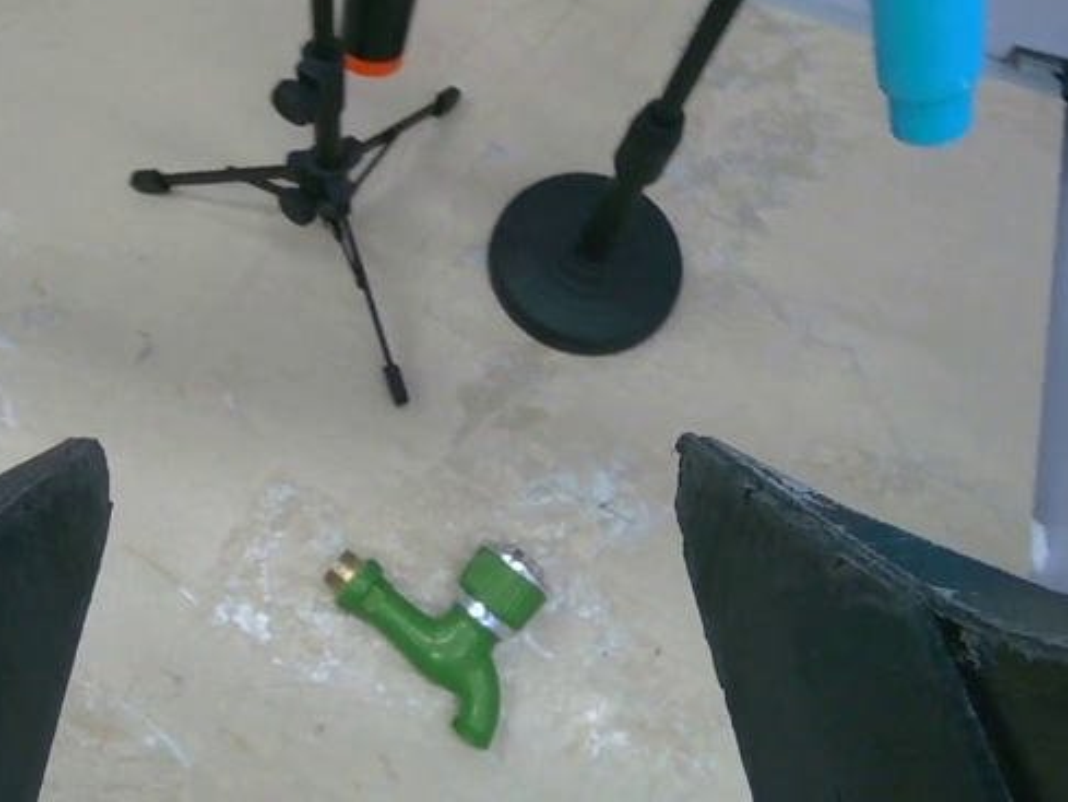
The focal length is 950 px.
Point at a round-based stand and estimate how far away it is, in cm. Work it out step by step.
Pixel: (588, 304)
Endpoints: (498, 220), (672, 312)
Size in pixels = √((672 - 498)² + (312 - 220)²) = 197 px
Actual size ≈ 10.9 cm
Depth = focal length · actual size / size in pixels = 950 · 10.9 / 197 = 52.6 cm
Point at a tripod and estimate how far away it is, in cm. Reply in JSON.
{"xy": [319, 178], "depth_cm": 47.6}
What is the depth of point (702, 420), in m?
0.51
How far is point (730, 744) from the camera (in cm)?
44.8
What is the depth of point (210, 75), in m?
0.58
